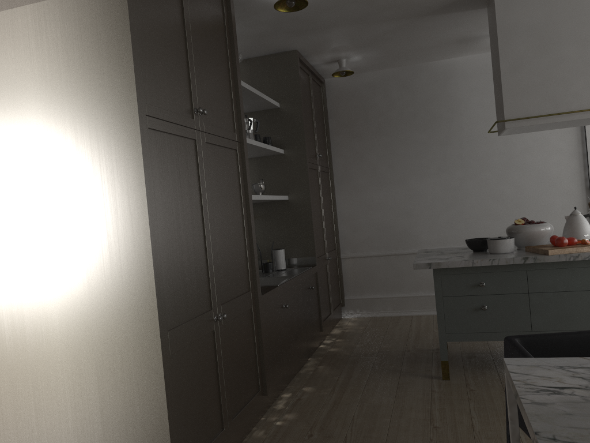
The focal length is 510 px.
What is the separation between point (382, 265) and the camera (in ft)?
16.4

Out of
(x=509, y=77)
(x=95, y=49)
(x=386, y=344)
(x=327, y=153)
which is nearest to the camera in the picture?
(x=95, y=49)

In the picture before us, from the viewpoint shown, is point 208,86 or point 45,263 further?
point 208,86

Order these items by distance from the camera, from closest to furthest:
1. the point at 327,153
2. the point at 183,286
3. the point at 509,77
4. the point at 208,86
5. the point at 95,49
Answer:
the point at 95,49 < the point at 183,286 < the point at 208,86 < the point at 509,77 < the point at 327,153

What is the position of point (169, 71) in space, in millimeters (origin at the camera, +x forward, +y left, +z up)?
(2075, 509, 607)

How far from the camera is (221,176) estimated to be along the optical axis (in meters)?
2.49

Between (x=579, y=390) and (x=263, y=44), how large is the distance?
3.28 metres

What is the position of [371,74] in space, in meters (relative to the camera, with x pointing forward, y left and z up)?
(4.94, -0.74, 1.42)

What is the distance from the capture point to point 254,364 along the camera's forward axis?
2695mm

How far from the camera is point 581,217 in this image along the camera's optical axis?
3154mm

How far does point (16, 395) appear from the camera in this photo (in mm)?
1962

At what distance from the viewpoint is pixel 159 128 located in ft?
6.37

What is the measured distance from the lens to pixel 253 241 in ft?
9.05

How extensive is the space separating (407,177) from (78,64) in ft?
11.8

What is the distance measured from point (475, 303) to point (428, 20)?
2049 mm

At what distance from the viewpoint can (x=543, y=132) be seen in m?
4.56

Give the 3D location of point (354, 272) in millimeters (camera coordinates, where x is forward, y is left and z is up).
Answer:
(5070, -586, -506)

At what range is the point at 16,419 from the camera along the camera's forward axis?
1967 mm

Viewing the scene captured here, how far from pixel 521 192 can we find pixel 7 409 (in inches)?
167

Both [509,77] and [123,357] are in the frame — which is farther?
[509,77]

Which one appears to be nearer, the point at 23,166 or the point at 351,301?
the point at 23,166

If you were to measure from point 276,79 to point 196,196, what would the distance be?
2184mm

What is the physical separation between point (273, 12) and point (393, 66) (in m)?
1.89
